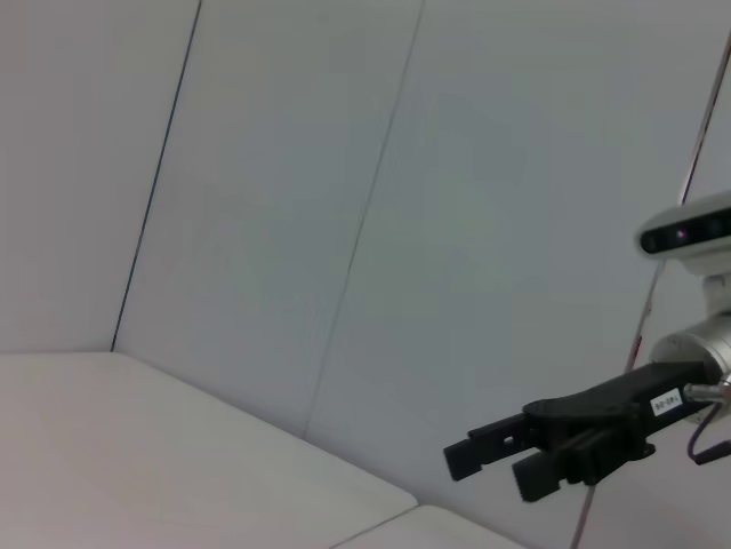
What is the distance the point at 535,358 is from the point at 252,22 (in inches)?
25.51

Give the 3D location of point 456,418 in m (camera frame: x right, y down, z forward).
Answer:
(0.122, 0.172, 0.862)

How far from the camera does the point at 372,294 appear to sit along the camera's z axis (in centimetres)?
93.1

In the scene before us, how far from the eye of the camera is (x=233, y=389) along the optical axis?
40.72 inches

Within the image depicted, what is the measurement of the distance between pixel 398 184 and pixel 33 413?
519mm

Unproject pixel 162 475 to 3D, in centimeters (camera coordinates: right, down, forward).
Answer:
(-20.2, 20.3, 72.6)

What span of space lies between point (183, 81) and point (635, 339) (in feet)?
2.543

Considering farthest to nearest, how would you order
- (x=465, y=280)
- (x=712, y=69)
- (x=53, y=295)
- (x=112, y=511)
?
(x=53, y=295) > (x=465, y=280) > (x=712, y=69) > (x=112, y=511)

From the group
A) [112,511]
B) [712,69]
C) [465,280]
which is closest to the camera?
[112,511]

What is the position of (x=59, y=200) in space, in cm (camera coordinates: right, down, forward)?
(-41.7, -11.0, 98.3)

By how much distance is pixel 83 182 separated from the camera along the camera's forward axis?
1007 mm

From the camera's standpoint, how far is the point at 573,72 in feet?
2.688

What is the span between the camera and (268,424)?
3.251 ft

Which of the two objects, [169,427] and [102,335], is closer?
[169,427]

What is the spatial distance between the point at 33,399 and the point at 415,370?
18.30 inches

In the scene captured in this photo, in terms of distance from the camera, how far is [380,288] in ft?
3.037

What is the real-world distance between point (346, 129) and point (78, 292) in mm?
471

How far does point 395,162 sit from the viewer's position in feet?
3.040

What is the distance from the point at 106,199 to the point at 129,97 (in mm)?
154

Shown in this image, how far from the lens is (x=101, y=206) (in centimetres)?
104.4

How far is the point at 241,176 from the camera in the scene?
1049mm

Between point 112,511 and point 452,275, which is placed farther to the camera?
point 452,275
